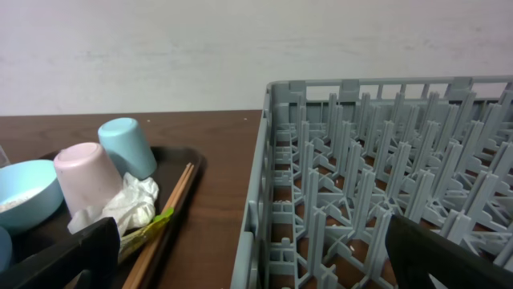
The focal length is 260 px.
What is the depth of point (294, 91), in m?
0.474
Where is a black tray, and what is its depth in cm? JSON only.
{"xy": [173, 157], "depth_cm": 45.1}
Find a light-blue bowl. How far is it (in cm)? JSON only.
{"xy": [29, 177], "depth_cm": 37.9}
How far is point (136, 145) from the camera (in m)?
0.385
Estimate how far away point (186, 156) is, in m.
0.448
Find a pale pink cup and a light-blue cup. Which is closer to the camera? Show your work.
Pale pink cup: at (88, 175), depth ≈ 30.7 cm
Light-blue cup: at (122, 137), depth ≈ 36.7 cm
Depths: 30.7 < 36.7
Answer: pale pink cup
